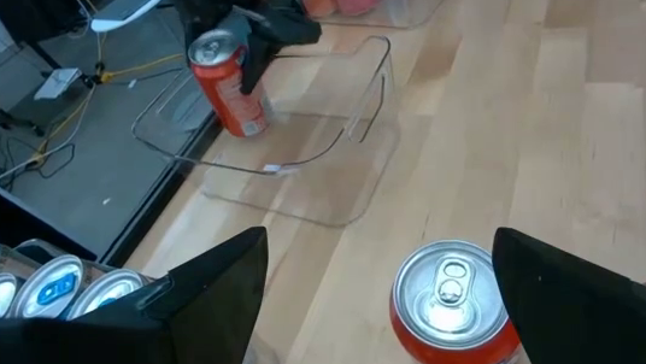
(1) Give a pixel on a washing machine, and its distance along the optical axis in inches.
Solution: not in view
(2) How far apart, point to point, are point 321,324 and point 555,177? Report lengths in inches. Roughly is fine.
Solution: 9 inches
